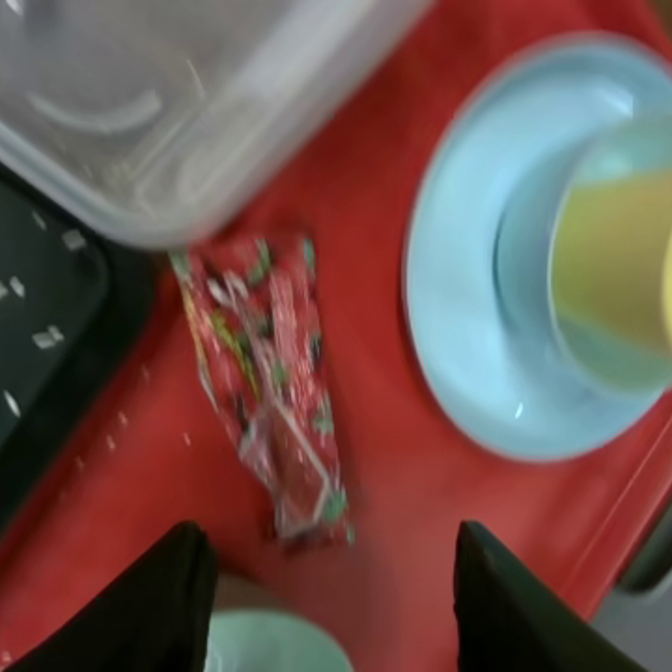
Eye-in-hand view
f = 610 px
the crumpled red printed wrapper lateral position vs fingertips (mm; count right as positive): -25
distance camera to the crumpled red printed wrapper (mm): 234
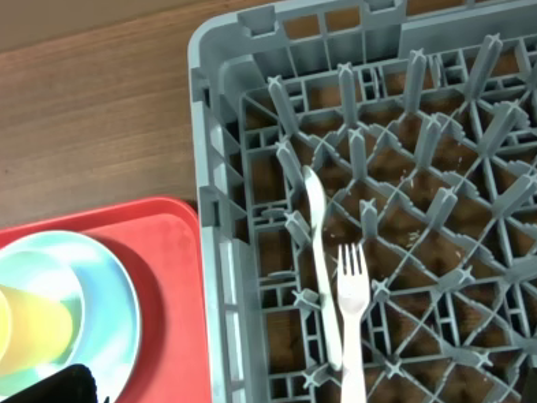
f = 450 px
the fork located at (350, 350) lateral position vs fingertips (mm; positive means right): 30
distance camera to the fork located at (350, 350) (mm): 323
